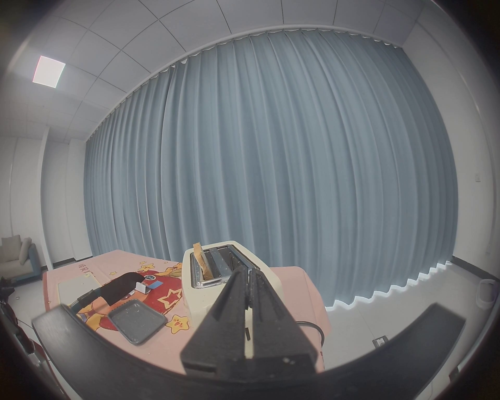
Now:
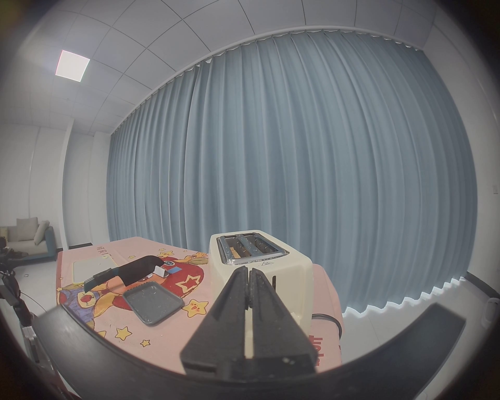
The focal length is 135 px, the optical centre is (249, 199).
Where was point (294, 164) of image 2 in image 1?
[271, 166]
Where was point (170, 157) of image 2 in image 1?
[146, 163]
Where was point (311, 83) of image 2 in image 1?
[287, 83]
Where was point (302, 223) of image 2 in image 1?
[283, 224]
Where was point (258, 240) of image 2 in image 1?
[232, 254]
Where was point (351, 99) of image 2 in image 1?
[327, 97]
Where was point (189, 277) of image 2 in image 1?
[170, 291]
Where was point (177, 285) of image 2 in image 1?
[159, 301]
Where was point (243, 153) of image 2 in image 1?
[219, 156]
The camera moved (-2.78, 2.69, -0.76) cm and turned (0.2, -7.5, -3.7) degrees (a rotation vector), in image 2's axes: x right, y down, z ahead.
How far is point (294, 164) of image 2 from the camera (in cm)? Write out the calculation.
In image 1: (271, 166)
Lens distortion: small
Without the rotation = (271, 166) rotated by (-0.2, 7.5, 3.7) degrees = (292, 168)
Disparity in y = 168 - 164 = 4 px, too small to triangulate
Depth by eye ~ 92.3 cm
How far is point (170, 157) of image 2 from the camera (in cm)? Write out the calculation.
In image 1: (146, 163)
Lens distortion: too large to triangulate
Depth by eye ~ 132.5 cm
